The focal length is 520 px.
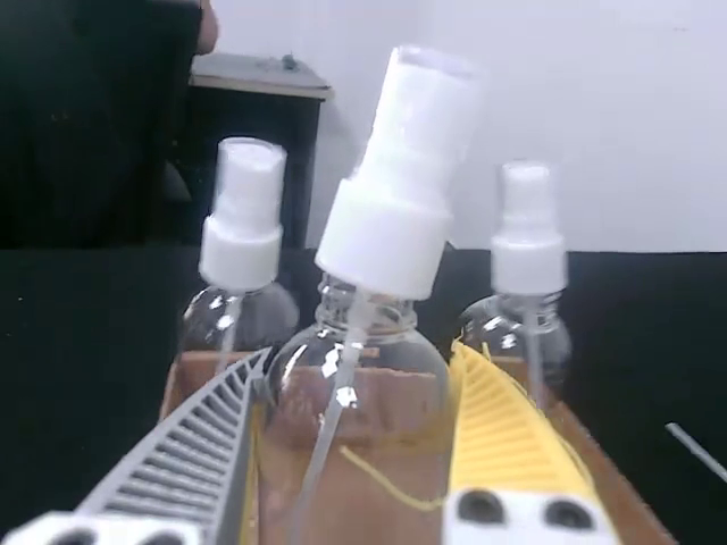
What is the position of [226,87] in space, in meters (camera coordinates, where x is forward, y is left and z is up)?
(1.483, 0.355, 0.512)

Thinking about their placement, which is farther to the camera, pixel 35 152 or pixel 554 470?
pixel 35 152

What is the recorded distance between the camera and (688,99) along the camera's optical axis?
78.0 centimetres

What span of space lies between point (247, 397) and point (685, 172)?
2.901ft

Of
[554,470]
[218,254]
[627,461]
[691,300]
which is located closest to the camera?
[554,470]

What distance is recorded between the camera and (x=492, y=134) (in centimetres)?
117.1

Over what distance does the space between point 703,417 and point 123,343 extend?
0.355m

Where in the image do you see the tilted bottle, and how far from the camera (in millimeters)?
[358, 376], 101 millimeters

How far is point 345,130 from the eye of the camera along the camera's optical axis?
1664 mm

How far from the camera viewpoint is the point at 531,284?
0.160 m

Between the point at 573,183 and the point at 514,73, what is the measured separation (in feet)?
0.956

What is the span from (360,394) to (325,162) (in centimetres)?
167.3

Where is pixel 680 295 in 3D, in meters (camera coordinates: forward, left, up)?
(0.486, -0.310, -0.027)

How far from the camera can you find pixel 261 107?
1.557m

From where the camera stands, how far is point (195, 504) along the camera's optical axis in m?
0.080

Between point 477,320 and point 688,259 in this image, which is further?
point 688,259

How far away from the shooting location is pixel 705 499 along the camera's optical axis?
0.853 feet

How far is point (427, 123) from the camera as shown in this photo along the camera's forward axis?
3.74 inches
